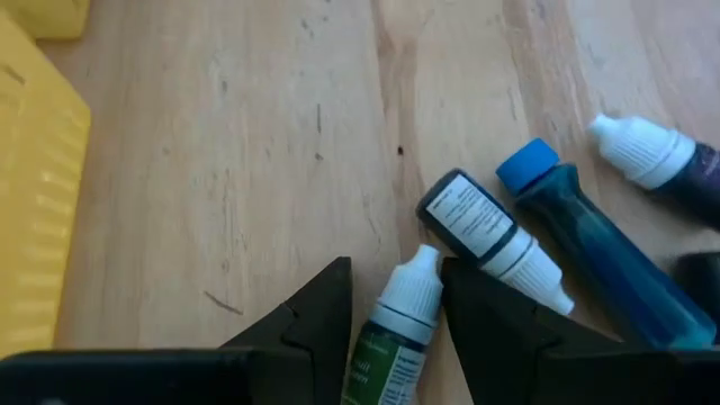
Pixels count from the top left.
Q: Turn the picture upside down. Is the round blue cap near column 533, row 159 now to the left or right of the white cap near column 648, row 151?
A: right
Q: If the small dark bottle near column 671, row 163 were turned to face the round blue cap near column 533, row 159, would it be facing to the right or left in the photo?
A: left
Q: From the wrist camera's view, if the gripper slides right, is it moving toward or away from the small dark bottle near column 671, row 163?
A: toward
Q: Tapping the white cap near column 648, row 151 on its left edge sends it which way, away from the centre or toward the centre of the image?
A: away from the centre
